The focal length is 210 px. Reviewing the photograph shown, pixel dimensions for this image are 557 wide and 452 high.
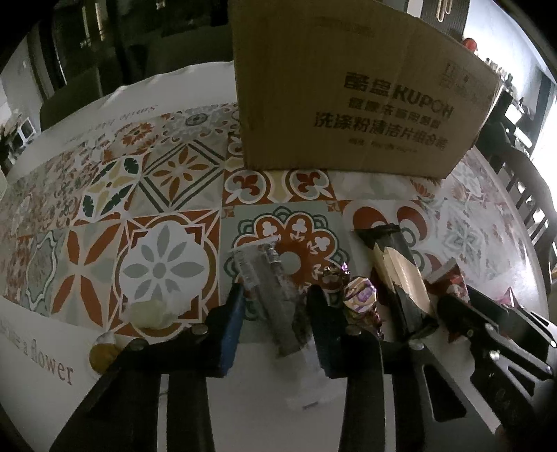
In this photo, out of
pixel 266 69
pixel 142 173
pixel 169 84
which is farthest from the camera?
pixel 169 84

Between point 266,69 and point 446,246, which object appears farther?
point 446,246

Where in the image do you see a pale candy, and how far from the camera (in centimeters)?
(153,312), 11.6 centimeters

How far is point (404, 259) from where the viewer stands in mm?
127

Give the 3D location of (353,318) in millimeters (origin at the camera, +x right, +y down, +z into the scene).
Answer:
(45, 47, 112)

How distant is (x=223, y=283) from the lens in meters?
0.129

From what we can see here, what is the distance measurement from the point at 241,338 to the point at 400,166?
19.6 centimetres

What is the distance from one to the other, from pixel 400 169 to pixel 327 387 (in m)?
0.193

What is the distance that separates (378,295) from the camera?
12.5 centimetres

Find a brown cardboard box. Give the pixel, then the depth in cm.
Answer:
(348, 93), 11.0 cm

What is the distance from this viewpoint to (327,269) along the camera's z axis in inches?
5.32

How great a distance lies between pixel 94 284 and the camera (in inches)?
4.76

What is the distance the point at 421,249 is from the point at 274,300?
12.4cm

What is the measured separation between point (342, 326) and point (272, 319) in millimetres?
43

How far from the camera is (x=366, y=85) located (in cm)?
10.2

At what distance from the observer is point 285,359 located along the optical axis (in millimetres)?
107

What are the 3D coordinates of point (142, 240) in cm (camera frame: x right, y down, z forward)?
(-10.3, 0.3, 14.2)

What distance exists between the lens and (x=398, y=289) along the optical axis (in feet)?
0.380

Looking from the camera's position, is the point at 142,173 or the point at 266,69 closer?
the point at 266,69
